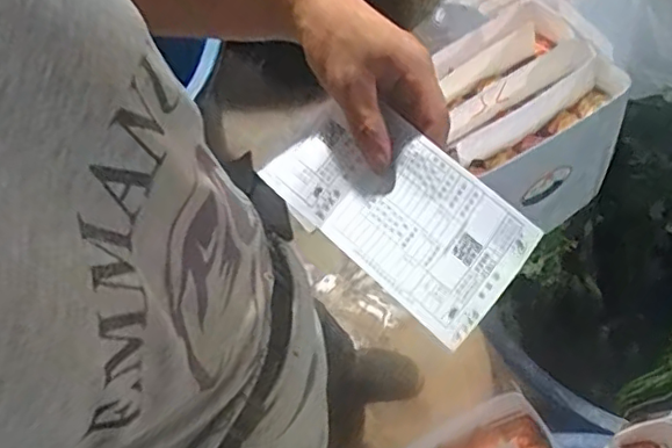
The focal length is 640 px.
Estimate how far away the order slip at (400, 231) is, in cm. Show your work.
Edge pixels: (311, 133), (501, 294)
True size ≈ 16.2 cm
Size in pixels = √((501 − 311)² + (294 − 133)²) = 249 px
Depth = focal length × true size ÷ size in pixels = 640 × 16.2 ÷ 249 = 41.6 cm
